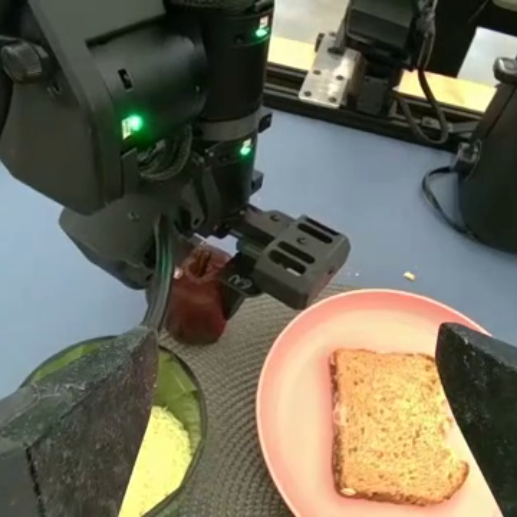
> how much do i slide the jaws over and up or down so they're lined up on the brown toast slice at x=397, y=466
In centimeters, please.
7.4 right; 16.9 down
> how far till the fingertips are even with the brown toast slice at x=397, y=466
In centimeters, please. Leave out the unit.
13.9
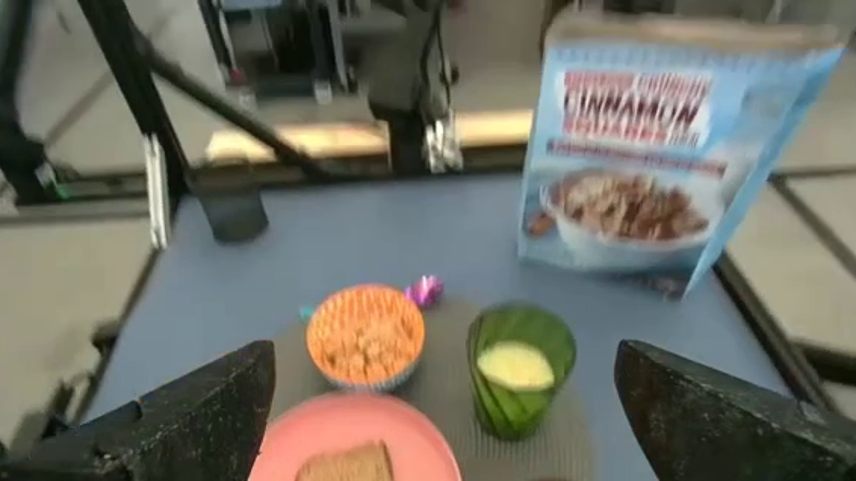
> how much do i slide the jaws over and up or down so they're lined up on the toast slice at x=345, y=478
In centimeters, please.
5.6 left; 26.4 down
> how far till the fingertips are even with the pink plate at x=342, y=421
In centimeters, please. Leave out the unit.
29.5
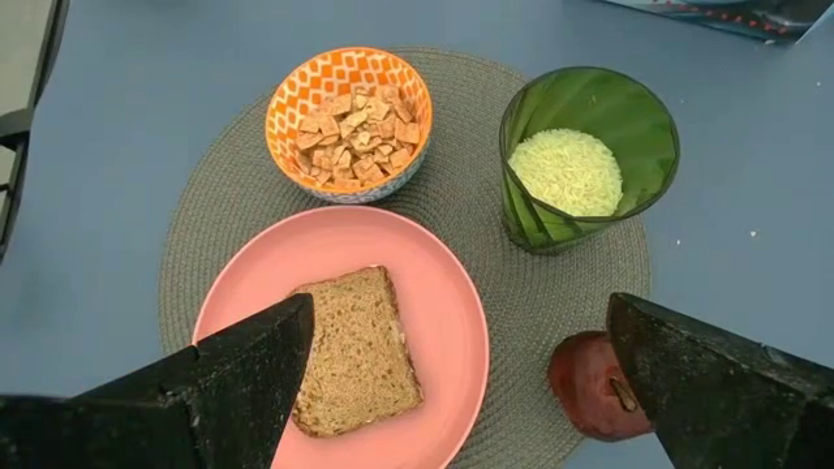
> how much do i slide the jaws over and up or down so they're lined up on the toast slice at x=360, y=386
In centimeters, please.
4.9 left; 13.4 down
> how far till the fingertips are even with the toast slice at x=360, y=386
In centimeters, please. Leave out the unit.
12.9
